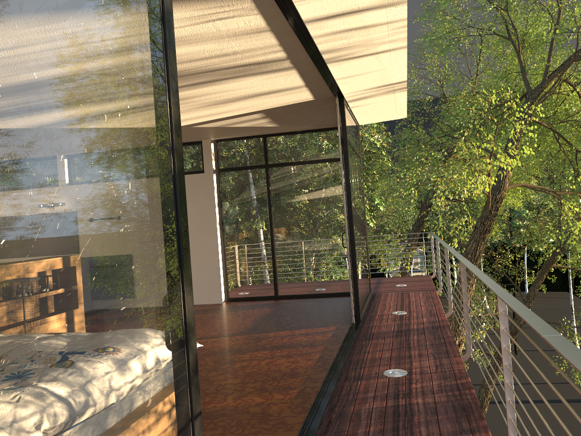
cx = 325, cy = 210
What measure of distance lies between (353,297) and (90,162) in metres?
4.69

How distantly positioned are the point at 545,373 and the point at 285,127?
33.8m

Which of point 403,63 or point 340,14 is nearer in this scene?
point 340,14

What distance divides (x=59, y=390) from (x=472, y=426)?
2380 millimetres

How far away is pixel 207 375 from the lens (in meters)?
3.97

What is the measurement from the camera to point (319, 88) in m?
5.07

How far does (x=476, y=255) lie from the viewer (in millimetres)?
9814

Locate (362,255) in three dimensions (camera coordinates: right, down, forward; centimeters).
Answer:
(48, 58, 641)

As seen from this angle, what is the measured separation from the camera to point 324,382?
3.56 m

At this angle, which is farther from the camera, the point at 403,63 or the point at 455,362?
the point at 403,63

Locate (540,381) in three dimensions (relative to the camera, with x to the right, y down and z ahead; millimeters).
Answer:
(13829, 11000, 32223)

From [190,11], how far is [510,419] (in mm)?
2722

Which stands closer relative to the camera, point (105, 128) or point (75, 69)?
point (75, 69)

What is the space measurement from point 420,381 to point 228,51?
2.67m

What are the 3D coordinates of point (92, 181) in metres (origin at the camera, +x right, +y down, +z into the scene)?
(-0.45, -0.06, 0.96)

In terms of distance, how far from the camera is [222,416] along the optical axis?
3.10 meters

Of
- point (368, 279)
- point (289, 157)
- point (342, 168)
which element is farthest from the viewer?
point (289, 157)

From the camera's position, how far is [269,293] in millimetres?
7538

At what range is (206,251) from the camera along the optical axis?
7.58 meters

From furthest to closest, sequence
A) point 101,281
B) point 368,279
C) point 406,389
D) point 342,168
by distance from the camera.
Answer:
point 368,279 > point 342,168 > point 406,389 > point 101,281

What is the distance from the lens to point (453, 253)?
4508 millimetres

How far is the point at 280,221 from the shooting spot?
296 inches

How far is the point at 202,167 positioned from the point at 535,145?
524 cm
